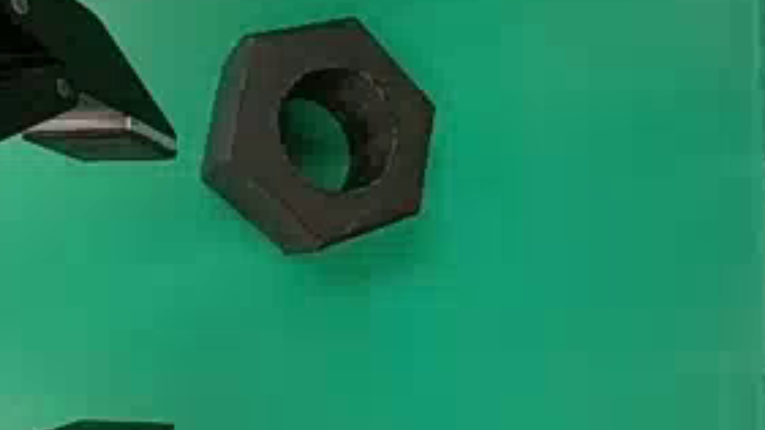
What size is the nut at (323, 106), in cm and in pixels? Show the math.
Real size: about 9.3 cm
Endpoints: (302, 251), (336, 22)
Size in the image = sqrt((336 - 302)^2 + (251 - 22)^2) = 232 px
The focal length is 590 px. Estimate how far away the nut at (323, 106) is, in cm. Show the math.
Depth = focal length * real size / size in the image = 590 * 9.3 / 232 = 23.7 cm
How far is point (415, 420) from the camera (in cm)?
31.5
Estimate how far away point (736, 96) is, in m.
0.448
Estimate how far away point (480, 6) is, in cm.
33.0
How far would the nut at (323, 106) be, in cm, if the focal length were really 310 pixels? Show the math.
Depth = focal length * real size / size in the image = 310 * 9.3 / 232 = 12.4 cm
